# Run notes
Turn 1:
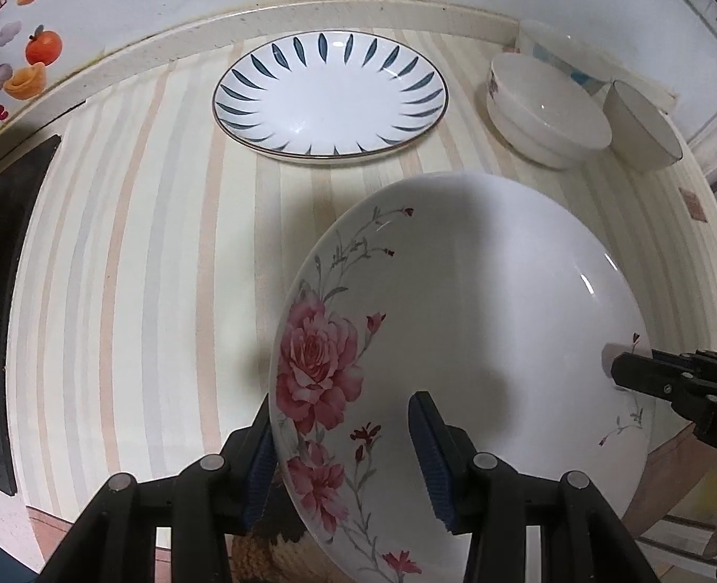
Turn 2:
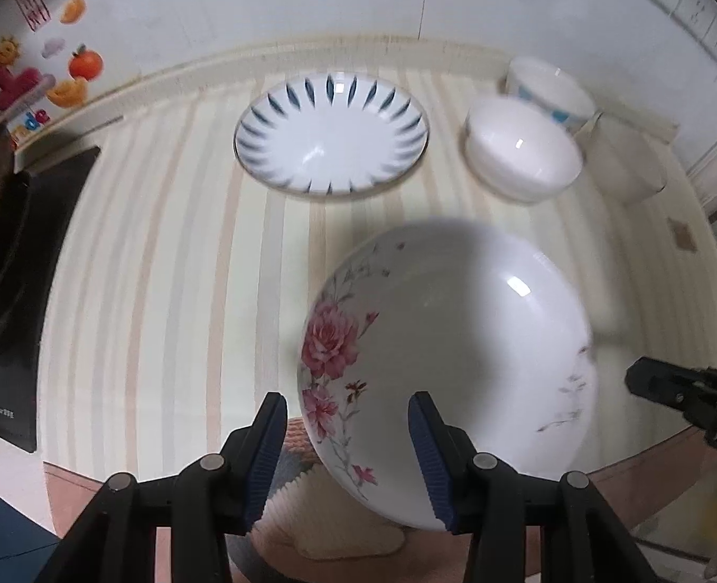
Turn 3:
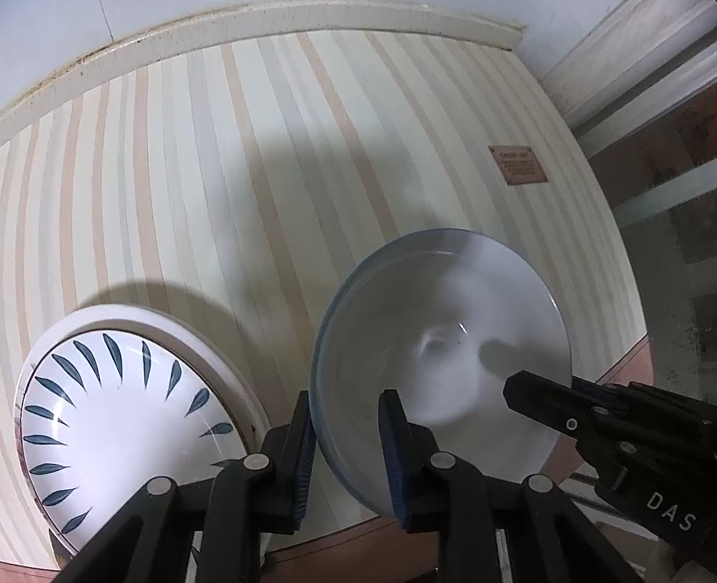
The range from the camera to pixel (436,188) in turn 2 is 317 mm.
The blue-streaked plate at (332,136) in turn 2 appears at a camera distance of 340 mm.
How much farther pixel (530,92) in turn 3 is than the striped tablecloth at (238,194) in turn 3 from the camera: 153 mm.
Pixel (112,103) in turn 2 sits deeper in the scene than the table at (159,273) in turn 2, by 81 mm.
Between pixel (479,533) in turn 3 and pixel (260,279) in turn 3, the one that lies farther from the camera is pixel (260,279) in turn 3.
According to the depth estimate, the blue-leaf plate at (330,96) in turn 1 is 274 mm from the camera.
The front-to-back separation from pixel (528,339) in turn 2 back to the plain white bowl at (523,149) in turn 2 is 66 mm.
